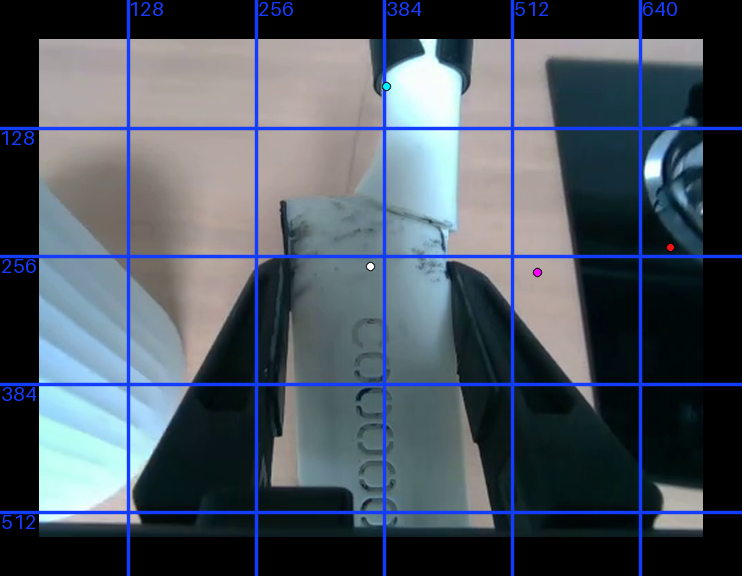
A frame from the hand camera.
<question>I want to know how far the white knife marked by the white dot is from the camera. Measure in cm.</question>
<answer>around 13 cm</answer>
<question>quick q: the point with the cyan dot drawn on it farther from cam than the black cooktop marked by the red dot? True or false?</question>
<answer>false</answer>
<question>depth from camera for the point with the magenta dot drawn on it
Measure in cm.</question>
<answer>around 36 cm</answer>
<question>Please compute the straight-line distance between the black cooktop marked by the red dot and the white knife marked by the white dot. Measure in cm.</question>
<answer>around 34 cm</answer>
